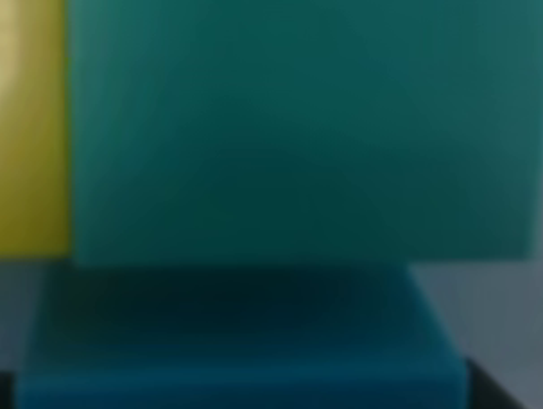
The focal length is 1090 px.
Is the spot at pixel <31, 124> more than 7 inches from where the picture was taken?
nope
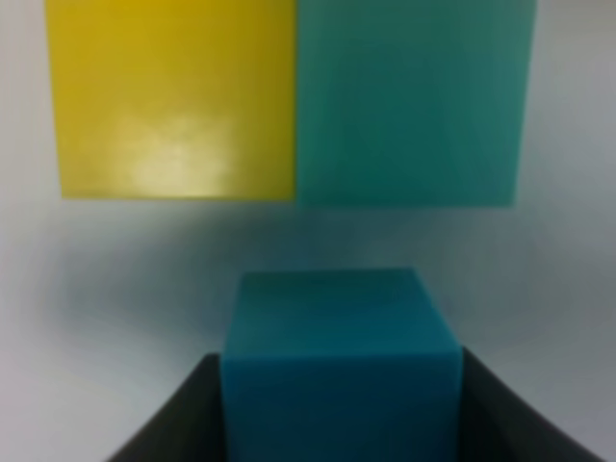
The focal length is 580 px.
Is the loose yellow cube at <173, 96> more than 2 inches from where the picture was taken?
yep
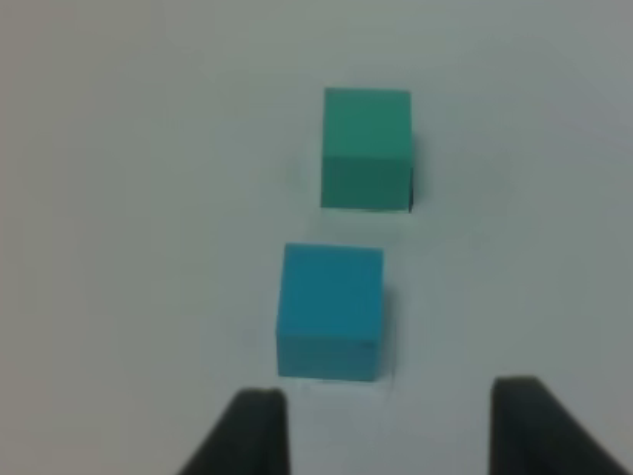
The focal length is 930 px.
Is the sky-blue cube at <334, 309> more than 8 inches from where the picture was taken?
yep
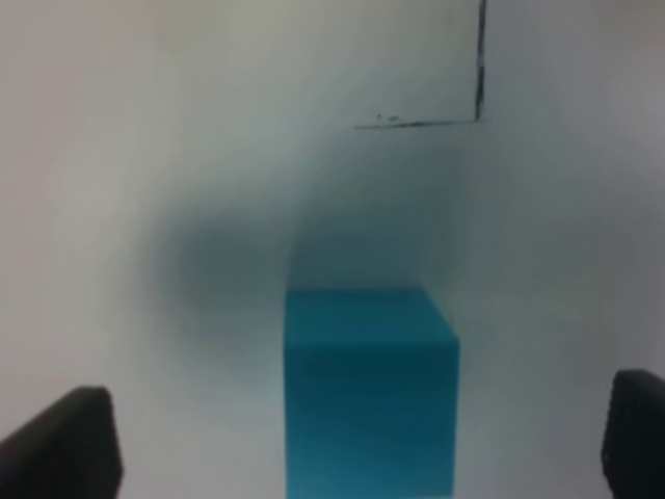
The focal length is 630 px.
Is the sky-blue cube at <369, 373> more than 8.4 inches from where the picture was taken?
nope
